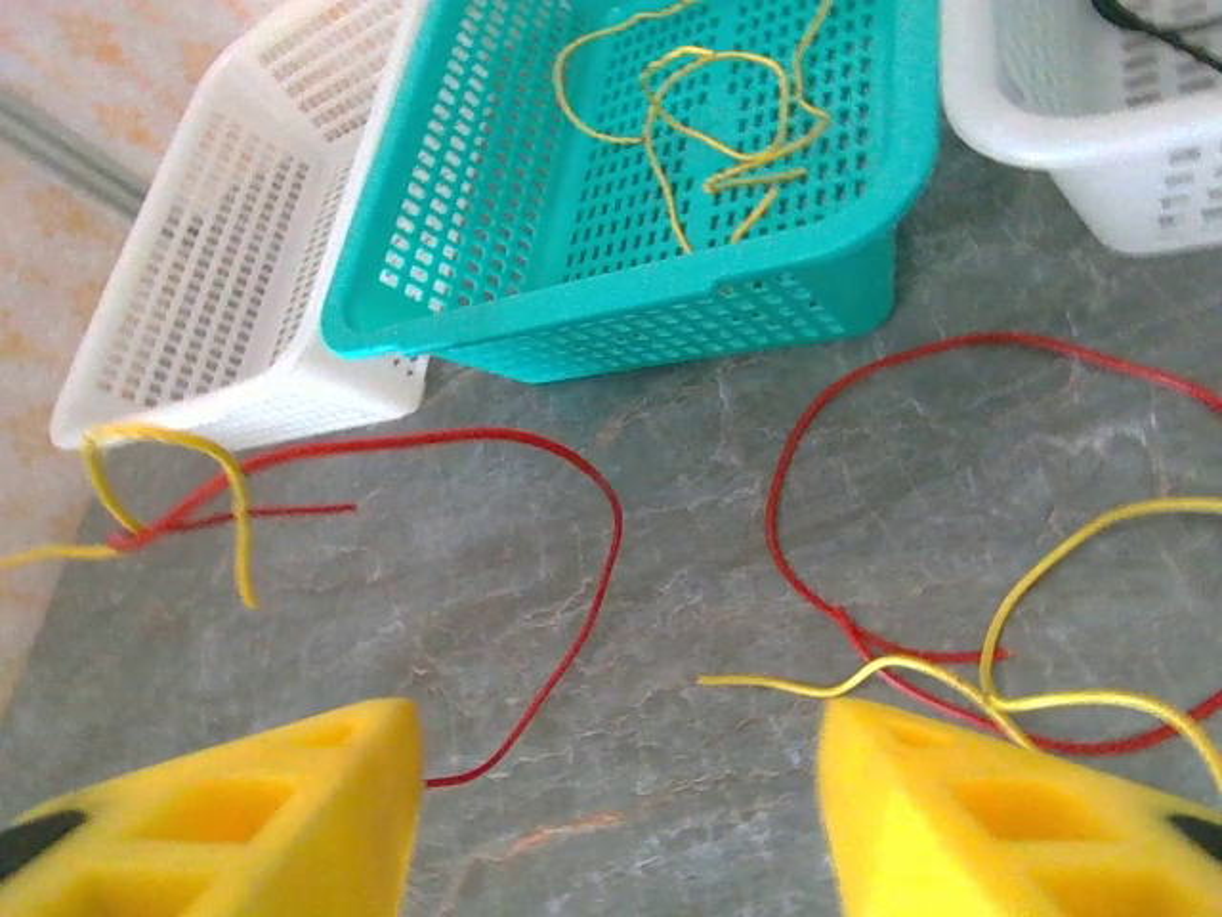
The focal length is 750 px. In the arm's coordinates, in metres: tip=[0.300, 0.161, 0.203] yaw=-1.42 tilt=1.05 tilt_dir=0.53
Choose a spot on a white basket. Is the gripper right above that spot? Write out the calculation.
White basket: at (1062, 94)
Going straight down, the gripper lands at: (945, 798)
Gap right in the picture ≈ 0.091 m
Gap up in the picture ≈ 0.222 m
Picture right, in the arm's axes = (cos(yaw), sin(yaw)) = (cos(-1.42), sin(-1.42)) = (0.150, -0.989)
Picture up, in the arm's axes = (-sin(yaw), cos(yaw)) = (0.989, 0.150)
Move = gap right × picture right + gap up × picture up = 0.091 × (0.150, -0.989) + 0.222 × (0.989, 0.150) = (0.233, -0.057) m
Goal = tip + move = (0.300, 0.161) + (0.233, -0.057) = (0.533, 0.104) m
Distance to move = √(0.233² + (-0.057)²) = 0.240 m
Lined up (within 0.02 m)? 0.240 ≥ 0.02, so no
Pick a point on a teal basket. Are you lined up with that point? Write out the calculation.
Teal basket: at (510, 249)
Going straight down, the gripper lands at: (945, 798)
Gap right in the picture ≈ -0.167 m
Gap up in the picture ≈ 0.280 m
Picture right, in the arm's axes = (cos(yaw), sin(yaw)) = (cos(-1.42), sin(-1.42)) = (0.150, -0.989)
Picture up, in the arm's axes = (-sin(yaw), cos(yaw)) = (0.989, 0.150)
Move = gap right × picture right + gap up × picture up = -0.167 × (0.150, -0.989) + 0.280 × (0.989, 0.150) = (0.252, 0.207) m
Goal = tip + move = (0.300, 0.161) + (0.252, 0.207) = (0.552, 0.368) m
Distance to move = √(0.252² + 0.207²) = 0.326 m
Lined up (within 0.02 m)? 0.326 ≥ 0.02, so no
